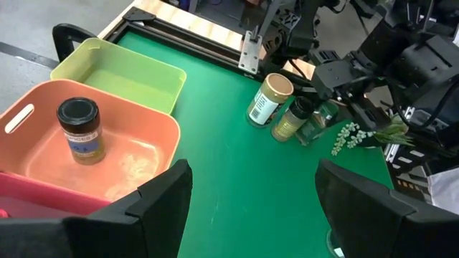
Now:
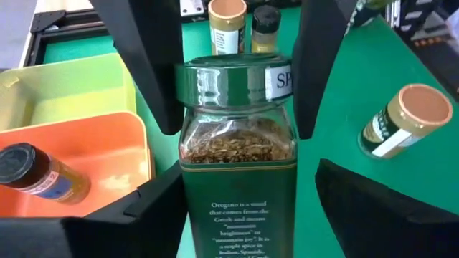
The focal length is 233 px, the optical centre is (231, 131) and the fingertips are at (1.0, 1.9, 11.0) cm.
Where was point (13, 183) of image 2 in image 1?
[65, 125]
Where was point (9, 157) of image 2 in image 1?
[78, 104]
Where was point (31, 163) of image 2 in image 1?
[91, 118]
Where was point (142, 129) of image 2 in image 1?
[177, 137]
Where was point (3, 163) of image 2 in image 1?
[71, 106]
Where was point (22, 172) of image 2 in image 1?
[79, 120]
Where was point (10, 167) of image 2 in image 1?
[74, 111]
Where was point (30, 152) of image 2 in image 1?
[94, 109]
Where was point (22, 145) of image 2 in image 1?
[91, 102]
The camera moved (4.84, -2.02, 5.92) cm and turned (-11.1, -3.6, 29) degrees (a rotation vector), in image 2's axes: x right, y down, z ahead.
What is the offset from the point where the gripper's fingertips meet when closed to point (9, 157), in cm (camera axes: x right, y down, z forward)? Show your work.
Same point in image 1: (78, 104)
Lens distortion: small
Without the rotation = (78, 104) rotated by (11.1, 3.6, -29) degrees = (91, 134)
Parallax in x = 91 - 9 = 82 px
Pixels from centre = 91 - 231 = -140 px
Depth = (focal length * move right - pixels from centre * move ahead) / parallax = (233 * 4.84 - (-140) * 5.92) / 82 = (1127.72 - (-828.8)) / 82 = 1956.52 / 82 = 23.9 cm
Right of the camera: about -23.1 cm
Down from the camera: about 2.7 cm
Offset = (right, down, depth) - fingertips = (-23.1, 2.7, 23.9) - (1.0, 1.9, 11.0) = (-24.1, 0.8, 12.9) cm
Would closing now pinch that exact spot? no
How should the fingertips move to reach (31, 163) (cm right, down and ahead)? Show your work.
Same point in image 1: (91, 118)
Lens distortion: small
Without the rotation = (91, 118) rotated by (11.1, 3.6, -29) degrees = (109, 140)
Parallax in x = 109 - 31 = 78 px
Pixels from centre = 109 - 231 = -122 px
Depth = (focal length * move right - pixels from centre * move ahead) / parallax = (233 * 4.84 - (-122) * 5.92) / 78 = (1127.72 - (-722.24)) / 78 = 1849.96 / 78 = 23.7 cm
Right of the camera: about -20.7 cm
Down from the camera: about 3.3 cm
Offset = (right, down, depth) - fingertips = (-20.7, 3.3, 23.7) - (1.0, 1.9, 11.0) = (-21.7, 1.4, 12.7) cm
Would closing now pinch that exact spot? no
